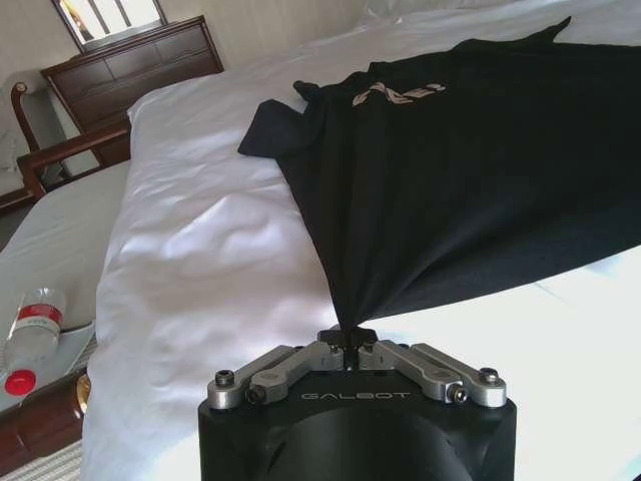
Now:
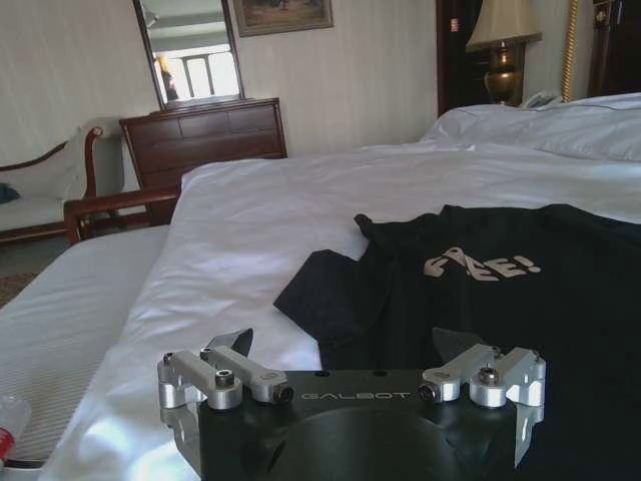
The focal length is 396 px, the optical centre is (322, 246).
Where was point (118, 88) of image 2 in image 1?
[26, 36]
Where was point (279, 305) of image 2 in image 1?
[243, 150]
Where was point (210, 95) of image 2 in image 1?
[127, 28]
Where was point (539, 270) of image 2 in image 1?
[444, 88]
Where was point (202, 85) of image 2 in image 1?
[115, 19]
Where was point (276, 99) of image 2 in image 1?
[201, 17]
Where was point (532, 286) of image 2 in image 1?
[437, 95]
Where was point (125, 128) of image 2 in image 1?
[50, 79]
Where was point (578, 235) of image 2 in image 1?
[475, 55]
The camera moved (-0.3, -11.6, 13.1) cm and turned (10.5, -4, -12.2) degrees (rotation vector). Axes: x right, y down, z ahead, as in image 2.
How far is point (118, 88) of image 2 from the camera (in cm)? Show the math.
In image 1: (26, 36)
Lens distortion: small
Without the rotation = (26, 36) rotated by (-10.5, 4, 12.2) degrees = (126, 81)
Disparity in x = 126 - 118 = 8 px, too small to triangulate
Estimated depth ≈ 314.4 cm
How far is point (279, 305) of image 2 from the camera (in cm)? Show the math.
In image 1: (243, 150)
Lens distortion: small
Without the rotation = (243, 150) rotated by (-10.5, 4, 12.2) degrees = (287, 213)
Disparity in y = 213 - 305 = -92 px
Pixels from centre = 213 - 246 = -33 px
Depth = (focal length × move down - pixels from centre × move ahead) / disparity = (396 × (-11.6) - (-33) × 13.1) / (-92) = (-4593.6 - (-432.3)) / (-92) = -4161.3 / (-92) = 45.2 cm
